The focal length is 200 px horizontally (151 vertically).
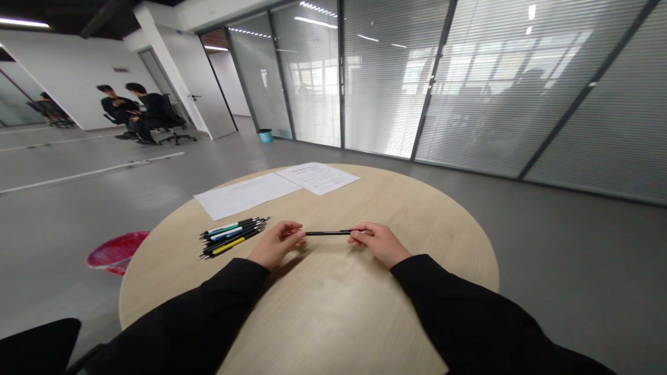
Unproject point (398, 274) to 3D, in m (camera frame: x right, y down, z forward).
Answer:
(0.116, 0.206, 0.354)

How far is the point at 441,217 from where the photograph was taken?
0.54m

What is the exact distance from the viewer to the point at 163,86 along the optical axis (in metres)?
6.10

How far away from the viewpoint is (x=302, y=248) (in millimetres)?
451

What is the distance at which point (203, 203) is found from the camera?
639 mm

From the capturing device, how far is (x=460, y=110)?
4.42 meters

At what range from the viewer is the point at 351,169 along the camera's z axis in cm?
86.1

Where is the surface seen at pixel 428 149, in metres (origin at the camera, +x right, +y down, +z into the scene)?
(1.328, -0.702, 2.787)

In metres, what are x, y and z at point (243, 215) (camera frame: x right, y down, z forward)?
(-0.260, 0.106, 0.578)

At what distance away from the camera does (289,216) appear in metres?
0.57

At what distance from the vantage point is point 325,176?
794 mm

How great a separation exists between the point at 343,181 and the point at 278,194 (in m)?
0.24

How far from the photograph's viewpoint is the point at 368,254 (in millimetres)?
434

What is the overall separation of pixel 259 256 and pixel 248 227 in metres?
0.18
